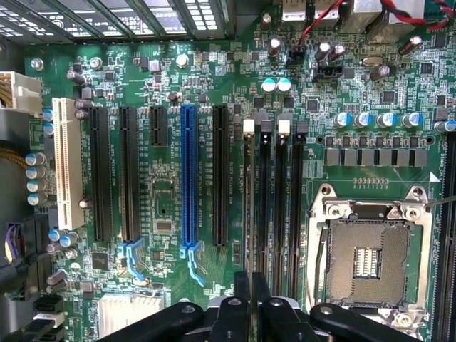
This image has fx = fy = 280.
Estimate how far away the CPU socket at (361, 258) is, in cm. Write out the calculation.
True size ≈ 7.8 cm
Edges: (307, 256), (428, 262)
Size in the image = √((428 − 307)² + (262 − 256)²) = 121 px
Depth = focal length × true size ÷ size in the image = 280 × 7.8 ÷ 121 = 18.0 cm
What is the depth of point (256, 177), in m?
0.184
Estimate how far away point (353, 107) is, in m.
0.175
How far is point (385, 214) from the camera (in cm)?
17.9
